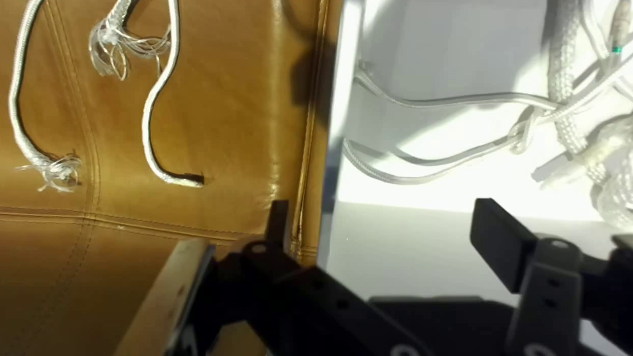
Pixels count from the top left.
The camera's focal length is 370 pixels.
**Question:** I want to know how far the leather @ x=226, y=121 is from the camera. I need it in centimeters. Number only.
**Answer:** 32.6

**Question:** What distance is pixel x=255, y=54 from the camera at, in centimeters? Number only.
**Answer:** 29.5

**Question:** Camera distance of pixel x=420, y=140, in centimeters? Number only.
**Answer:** 31.9

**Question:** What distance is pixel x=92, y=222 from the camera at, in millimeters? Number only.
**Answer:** 374

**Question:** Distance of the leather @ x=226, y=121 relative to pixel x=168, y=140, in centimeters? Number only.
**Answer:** 6.0

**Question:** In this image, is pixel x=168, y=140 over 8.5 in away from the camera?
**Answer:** yes

